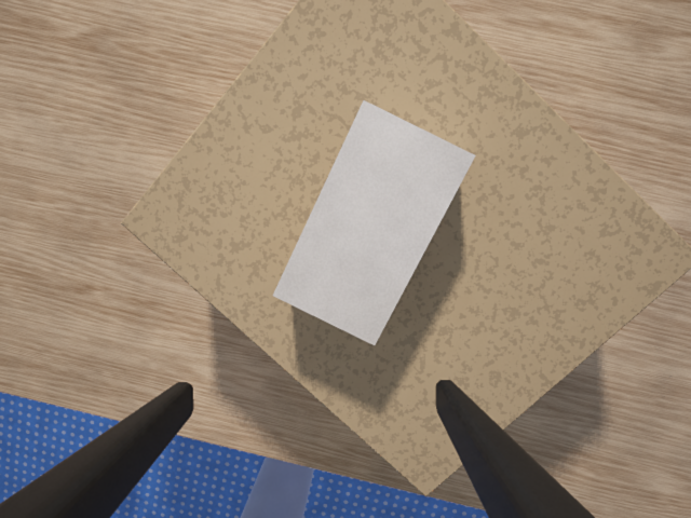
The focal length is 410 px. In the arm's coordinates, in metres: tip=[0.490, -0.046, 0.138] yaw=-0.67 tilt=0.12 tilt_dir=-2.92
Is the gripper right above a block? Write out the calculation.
Block: at (371, 222)
Where the gripper would land: (333, 332)
Offset right in the image ≈ 0.017 m
Offset up in the image ≈ 0.051 m
Image right, in the arm's axes = (cos(yaw), sin(yaw)) = (cos(-0.67), sin(-0.67)) = (0.784, -0.621)
Image up, in the arm's axes = (-sin(yaw), cos(yaw)) = (0.621, 0.784)
Move = offset right × image right + offset up × image up = 0.017 × (0.784, -0.621) + 0.051 × (0.621, 0.784) = (0.045, 0.029) m
Goal = tip + move = (0.490, -0.046) + (0.045, 0.029) = (0.535, -0.017) m
Length of the move = √(0.045² + 0.029²) = 0.054 m
Lined up (within 0.02 m)? 0.054 ≥ 0.02, so no
